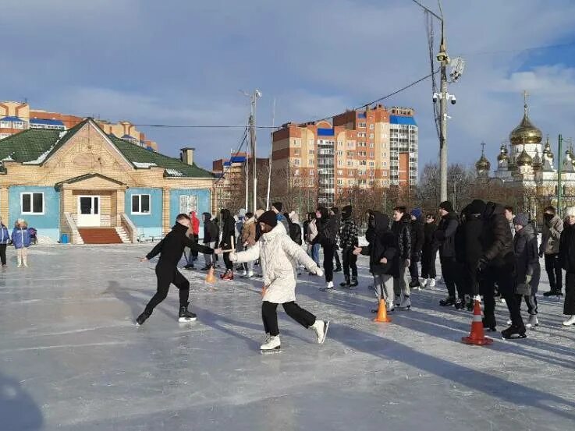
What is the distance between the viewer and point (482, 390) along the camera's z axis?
225 inches

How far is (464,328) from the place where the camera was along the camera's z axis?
8.99 meters

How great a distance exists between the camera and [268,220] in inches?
297

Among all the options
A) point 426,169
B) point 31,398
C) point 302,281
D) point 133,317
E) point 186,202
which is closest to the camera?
point 31,398

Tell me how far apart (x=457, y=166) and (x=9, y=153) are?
46751mm

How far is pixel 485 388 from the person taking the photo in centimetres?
579

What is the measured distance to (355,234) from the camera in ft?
42.6

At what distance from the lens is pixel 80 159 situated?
40013 millimetres

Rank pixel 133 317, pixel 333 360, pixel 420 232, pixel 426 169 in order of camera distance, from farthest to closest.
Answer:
pixel 426 169
pixel 420 232
pixel 133 317
pixel 333 360

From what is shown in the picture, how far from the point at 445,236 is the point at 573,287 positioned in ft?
9.27

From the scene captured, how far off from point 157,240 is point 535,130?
52999mm

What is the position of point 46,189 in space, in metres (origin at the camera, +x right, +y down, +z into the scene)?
(-15.37, -1.64, 39.02)

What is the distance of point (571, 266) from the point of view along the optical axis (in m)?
8.83

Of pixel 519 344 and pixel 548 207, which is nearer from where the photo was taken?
pixel 519 344

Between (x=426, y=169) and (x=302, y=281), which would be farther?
(x=426, y=169)

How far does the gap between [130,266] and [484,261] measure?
14.2 metres

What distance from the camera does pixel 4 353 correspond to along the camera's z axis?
7261 millimetres

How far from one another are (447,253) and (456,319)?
74.9 inches

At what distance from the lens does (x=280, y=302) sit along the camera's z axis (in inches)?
294

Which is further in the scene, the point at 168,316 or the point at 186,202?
the point at 186,202

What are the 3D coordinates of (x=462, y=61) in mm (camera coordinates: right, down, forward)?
(4686, -4120, 16536)

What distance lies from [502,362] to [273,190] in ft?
225

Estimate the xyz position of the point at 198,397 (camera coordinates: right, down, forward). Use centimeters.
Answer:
(-79, 162, 545)
